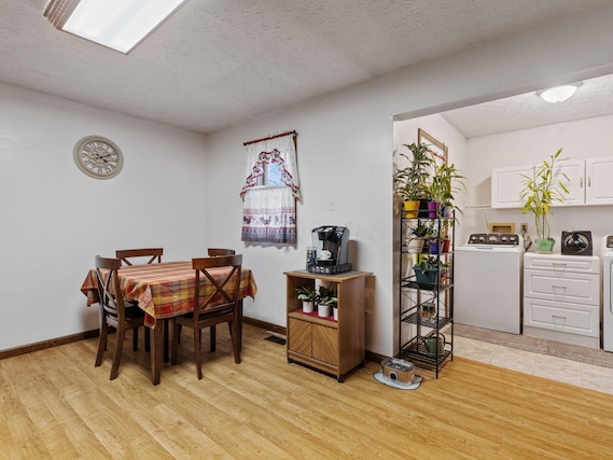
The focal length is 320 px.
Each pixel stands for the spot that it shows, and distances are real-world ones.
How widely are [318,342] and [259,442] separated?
2.90 feet

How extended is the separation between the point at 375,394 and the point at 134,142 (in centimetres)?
360

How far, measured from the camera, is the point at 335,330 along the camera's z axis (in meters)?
2.38

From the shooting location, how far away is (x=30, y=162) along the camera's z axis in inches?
119

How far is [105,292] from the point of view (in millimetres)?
2551

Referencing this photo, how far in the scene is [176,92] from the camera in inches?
120

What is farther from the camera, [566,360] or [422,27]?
[566,360]

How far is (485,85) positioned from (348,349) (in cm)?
216

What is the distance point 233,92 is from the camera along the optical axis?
303cm

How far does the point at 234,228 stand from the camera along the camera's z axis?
13.4 feet

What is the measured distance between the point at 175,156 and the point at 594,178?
15.9 feet

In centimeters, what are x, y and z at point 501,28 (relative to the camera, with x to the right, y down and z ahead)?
(125, -129, 199)

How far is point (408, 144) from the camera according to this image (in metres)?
2.81

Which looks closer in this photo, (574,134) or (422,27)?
(422,27)

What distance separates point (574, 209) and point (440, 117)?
195cm

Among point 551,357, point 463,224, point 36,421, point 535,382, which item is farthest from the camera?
point 463,224

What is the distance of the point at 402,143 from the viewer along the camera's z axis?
9.04ft

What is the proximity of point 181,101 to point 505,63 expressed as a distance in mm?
2876

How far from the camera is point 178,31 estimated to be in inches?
82.1

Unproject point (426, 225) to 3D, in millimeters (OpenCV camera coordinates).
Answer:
(1046, -37, 2732)

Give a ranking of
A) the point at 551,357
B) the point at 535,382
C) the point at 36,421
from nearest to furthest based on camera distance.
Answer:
the point at 36,421 < the point at 535,382 < the point at 551,357

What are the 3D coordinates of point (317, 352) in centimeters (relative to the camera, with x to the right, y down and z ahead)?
(9, 97, 250)

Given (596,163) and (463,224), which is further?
(463,224)
